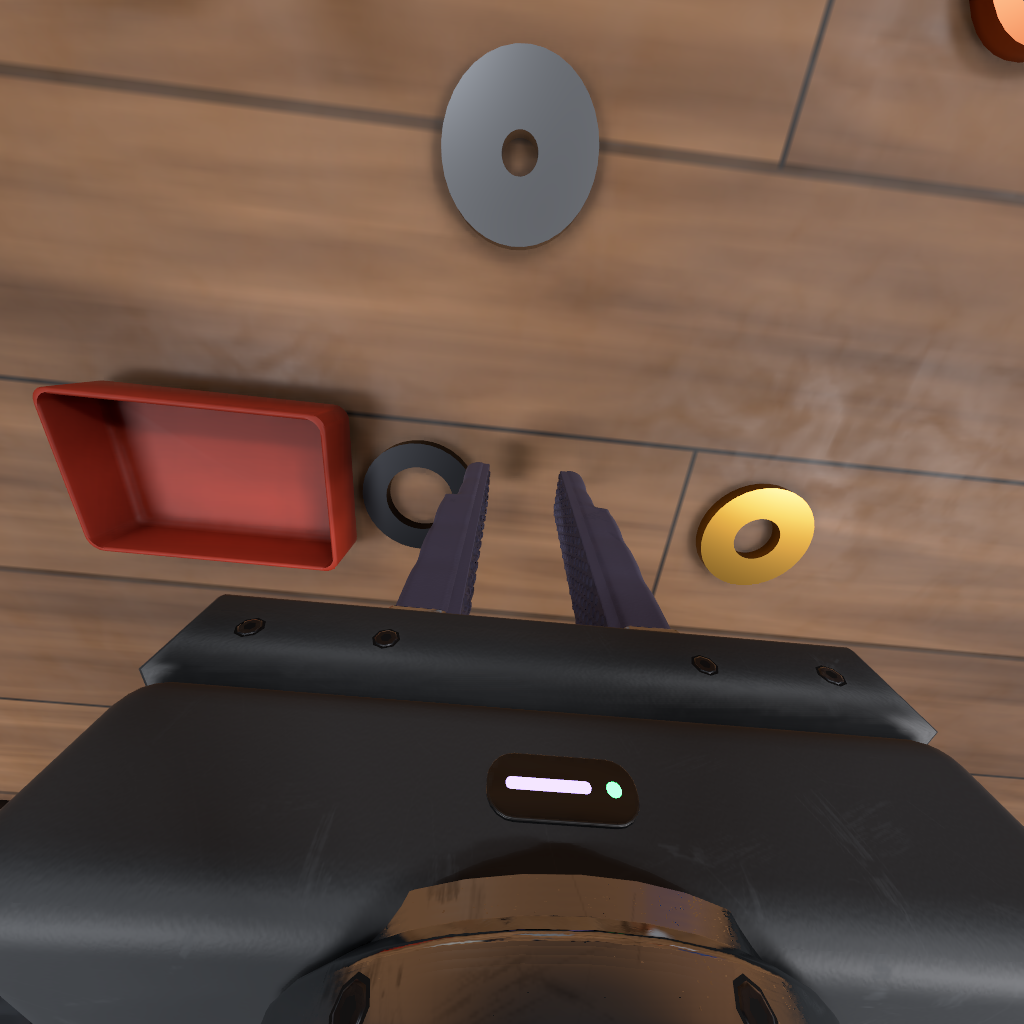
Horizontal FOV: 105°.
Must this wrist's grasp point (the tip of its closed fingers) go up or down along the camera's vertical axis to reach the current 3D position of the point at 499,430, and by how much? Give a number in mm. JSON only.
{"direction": "up", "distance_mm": 34}

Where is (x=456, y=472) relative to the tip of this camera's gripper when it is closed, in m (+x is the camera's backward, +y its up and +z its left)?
(-0.021, 0.010, 0.038)

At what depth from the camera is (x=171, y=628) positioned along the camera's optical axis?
0.288m

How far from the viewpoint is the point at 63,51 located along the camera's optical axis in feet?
0.537

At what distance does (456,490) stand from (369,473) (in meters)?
0.051

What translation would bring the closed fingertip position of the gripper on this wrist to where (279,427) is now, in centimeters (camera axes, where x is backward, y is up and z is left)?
(-1.6, 3.6, 13.8)

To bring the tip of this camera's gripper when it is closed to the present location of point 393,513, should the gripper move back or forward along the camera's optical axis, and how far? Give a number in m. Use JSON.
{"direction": "forward", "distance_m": 0.033}

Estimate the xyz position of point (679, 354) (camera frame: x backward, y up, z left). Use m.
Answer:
(-0.209, 0.084, -0.089)

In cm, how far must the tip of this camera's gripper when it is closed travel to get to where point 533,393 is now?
5.5

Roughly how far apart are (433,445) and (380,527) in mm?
63

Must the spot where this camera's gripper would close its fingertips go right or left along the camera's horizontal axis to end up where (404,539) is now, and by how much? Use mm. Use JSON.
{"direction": "left", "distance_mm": 73}

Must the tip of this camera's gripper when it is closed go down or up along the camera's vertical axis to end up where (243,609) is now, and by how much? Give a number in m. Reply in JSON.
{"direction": "down", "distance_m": 0.031}

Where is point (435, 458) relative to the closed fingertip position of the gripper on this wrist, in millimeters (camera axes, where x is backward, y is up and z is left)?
(-18, 18, 49)

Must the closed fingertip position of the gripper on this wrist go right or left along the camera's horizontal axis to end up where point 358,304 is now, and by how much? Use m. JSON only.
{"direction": "left", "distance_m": 0.084}

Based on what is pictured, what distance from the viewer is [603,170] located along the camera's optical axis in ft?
0.584

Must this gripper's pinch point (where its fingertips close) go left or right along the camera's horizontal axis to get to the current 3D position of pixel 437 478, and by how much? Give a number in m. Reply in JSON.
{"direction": "left", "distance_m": 0.051}

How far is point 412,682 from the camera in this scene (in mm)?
63

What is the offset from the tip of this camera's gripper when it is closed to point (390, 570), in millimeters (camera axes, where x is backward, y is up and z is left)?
(-58, -52, 88)

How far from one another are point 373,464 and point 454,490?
49mm

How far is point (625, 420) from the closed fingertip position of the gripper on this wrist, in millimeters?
73
